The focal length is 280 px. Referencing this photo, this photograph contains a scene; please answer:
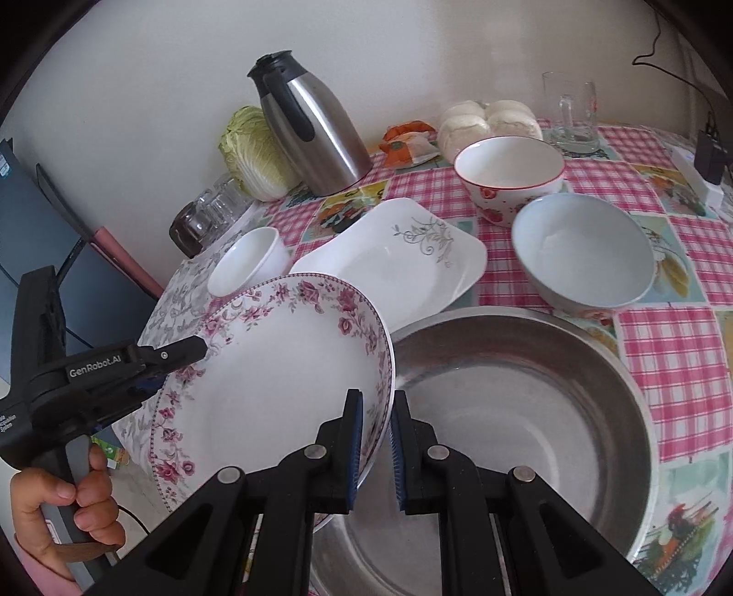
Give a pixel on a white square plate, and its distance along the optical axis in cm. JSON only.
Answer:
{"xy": [394, 266], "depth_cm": 27.9}

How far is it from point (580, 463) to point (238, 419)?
23.0 centimetres

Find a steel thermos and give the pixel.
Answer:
[316, 129]

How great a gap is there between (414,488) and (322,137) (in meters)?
0.458

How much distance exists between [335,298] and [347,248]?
0.492ft

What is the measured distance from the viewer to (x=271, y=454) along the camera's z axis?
15.2cm

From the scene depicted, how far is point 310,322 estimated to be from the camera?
19.0cm

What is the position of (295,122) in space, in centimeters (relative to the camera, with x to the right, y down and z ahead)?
(-10.3, -27.2, 30.1)

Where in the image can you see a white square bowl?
(248, 266)

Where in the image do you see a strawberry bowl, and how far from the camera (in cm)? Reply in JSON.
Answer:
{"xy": [509, 174], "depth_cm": 26.1}

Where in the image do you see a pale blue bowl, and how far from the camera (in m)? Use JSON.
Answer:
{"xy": [582, 252], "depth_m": 0.173}

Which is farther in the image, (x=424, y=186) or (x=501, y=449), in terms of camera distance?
(x=424, y=186)

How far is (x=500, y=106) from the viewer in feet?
0.903

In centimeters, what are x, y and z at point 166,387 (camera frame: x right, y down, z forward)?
(-15.4, 4.8, 16.8)

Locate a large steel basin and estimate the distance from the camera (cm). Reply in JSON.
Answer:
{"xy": [513, 431], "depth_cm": 15.9}

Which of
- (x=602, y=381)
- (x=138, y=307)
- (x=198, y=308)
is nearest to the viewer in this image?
(x=602, y=381)

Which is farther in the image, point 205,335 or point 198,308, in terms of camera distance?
point 198,308

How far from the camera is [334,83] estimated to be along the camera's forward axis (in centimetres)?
41.9

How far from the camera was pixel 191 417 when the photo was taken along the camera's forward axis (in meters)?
0.172

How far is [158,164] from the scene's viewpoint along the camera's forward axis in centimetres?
62.5

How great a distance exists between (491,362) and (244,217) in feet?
1.933

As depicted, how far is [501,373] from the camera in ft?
0.593

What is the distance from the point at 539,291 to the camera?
160 mm
